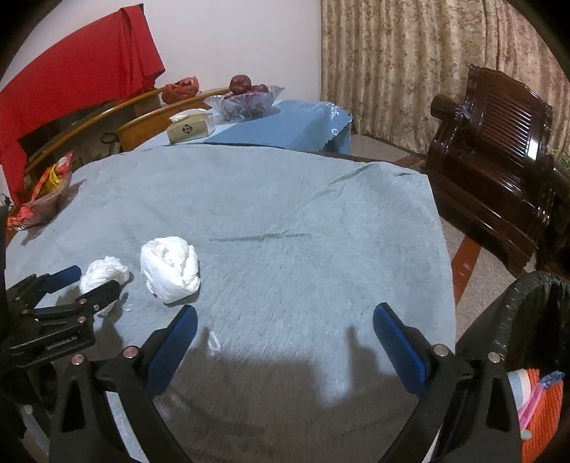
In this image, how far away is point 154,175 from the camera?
35.3 cm

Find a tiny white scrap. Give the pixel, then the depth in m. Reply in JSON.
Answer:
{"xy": [214, 344], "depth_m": 0.137}

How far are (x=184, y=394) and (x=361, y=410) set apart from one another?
114mm

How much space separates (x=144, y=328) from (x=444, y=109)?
1.241m

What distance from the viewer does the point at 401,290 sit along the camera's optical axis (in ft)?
0.498

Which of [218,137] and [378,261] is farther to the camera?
[218,137]

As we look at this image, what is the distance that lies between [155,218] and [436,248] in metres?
0.326

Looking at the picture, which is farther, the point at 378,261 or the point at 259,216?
the point at 259,216

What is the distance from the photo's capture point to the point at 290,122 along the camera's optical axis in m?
0.542

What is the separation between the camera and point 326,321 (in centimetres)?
14.5

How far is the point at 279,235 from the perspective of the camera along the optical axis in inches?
8.25

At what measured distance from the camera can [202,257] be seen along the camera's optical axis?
197 millimetres

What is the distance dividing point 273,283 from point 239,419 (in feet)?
0.348

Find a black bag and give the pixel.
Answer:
[527, 310]

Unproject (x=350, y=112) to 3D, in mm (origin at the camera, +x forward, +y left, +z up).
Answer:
(1903, -676, 1360)

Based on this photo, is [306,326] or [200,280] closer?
[306,326]

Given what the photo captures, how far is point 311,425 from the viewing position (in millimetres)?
95

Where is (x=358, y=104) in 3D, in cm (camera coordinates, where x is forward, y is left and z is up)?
(177.6, -72.9, 138.8)

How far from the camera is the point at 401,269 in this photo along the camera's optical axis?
165mm

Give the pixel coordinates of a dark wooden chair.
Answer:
(499, 160)
